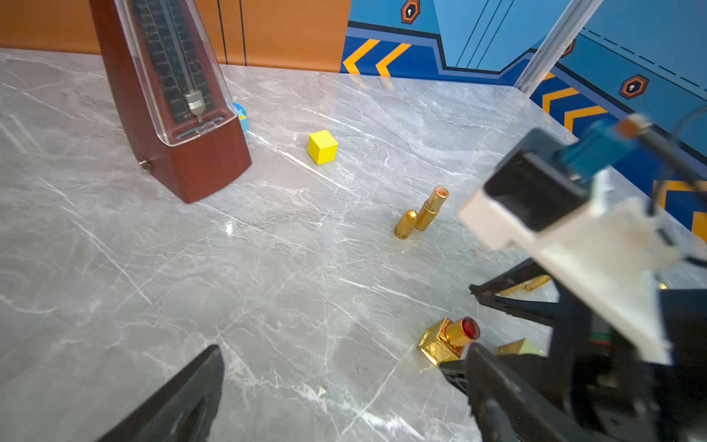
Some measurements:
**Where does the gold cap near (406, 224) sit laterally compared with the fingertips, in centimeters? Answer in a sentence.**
For the fingers to line up with the gold cap near (406, 224), the hand should shift 7.0 centimeters to the right.

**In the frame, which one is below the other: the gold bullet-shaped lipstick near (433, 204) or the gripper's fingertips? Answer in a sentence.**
The gripper's fingertips appear below the gold bullet-shaped lipstick near (433, 204) in the frame.

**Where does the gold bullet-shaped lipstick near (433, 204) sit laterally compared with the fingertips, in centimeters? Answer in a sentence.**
For the fingers to line up with the gold bullet-shaped lipstick near (433, 204), the hand should shift 10.1 centimeters to the right.

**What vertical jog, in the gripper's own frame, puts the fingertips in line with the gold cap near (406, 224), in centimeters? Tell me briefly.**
You'd move 5.0 centimeters down.

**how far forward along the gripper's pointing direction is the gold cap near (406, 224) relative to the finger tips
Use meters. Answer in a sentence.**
Along the tool axis, the gold cap near (406, 224) sits beyond the tool tip by 0.189 meters.

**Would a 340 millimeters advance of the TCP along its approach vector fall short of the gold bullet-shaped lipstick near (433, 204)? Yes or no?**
no

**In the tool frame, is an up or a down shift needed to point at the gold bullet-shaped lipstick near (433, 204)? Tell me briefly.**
Shift down.

